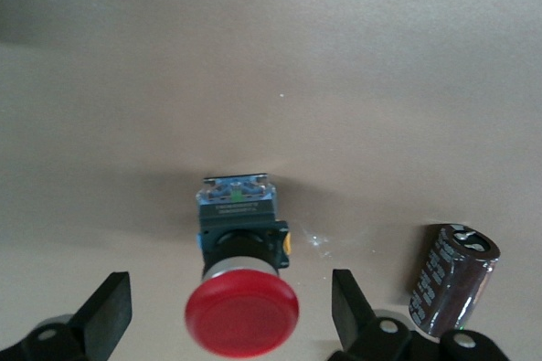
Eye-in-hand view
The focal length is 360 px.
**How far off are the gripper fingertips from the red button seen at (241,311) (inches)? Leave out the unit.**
2.1

